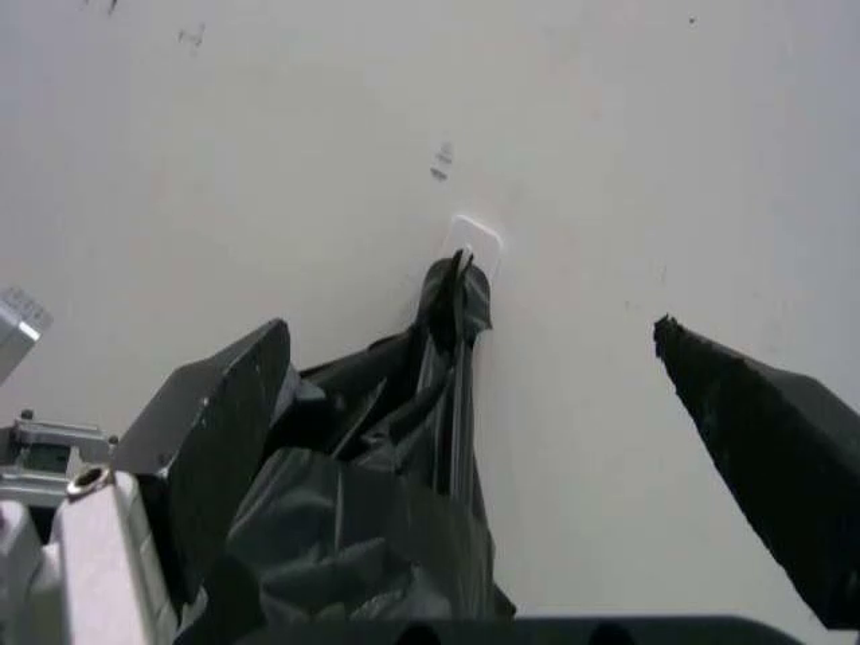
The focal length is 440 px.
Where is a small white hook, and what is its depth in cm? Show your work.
Pixel: (477, 245)
Edge pixels: (447, 234), (499, 260)
Size in the image = √((499 - 447)² + (260 - 234)²) = 58 px
Real size ≈ 5.1 cm
Distance from the camera = focal length × real size / size in the image = 440 × 5.1 / 58 = 38.7 cm
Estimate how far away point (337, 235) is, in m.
0.414
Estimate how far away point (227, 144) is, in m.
0.431
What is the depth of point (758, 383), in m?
0.086
